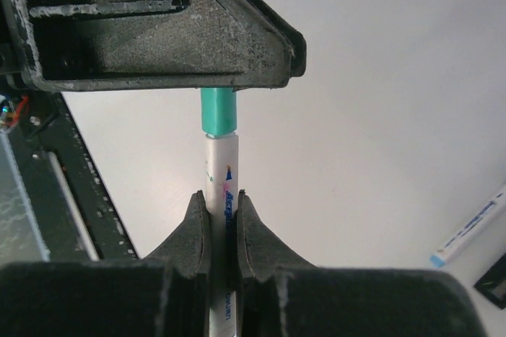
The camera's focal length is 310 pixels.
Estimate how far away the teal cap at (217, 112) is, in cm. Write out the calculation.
Real size: about 1.2 cm
Edge pixels: (201, 112), (236, 112)
Apparent size = 236 - 201 = 35 px
Distance from the camera = focal length * real size / apparent size = 310 * 1.2 / 35 = 10.6 cm
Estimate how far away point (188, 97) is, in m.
0.399
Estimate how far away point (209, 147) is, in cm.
10.8
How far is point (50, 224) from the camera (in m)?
0.435
